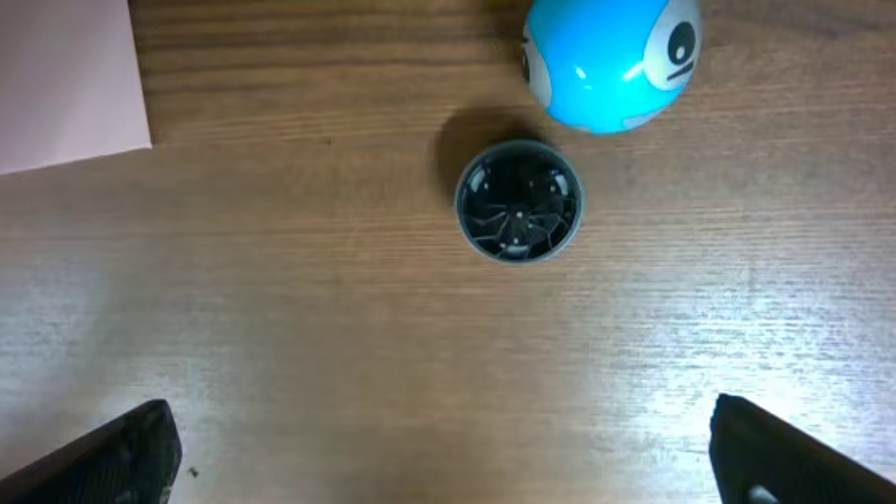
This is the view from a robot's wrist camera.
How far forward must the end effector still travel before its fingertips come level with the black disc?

12.8 cm

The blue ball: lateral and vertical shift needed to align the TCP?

right: 5.7 cm; up: 6.4 cm

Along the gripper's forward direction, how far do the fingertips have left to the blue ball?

10.4 cm

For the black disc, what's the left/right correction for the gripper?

right: 3.5 cm

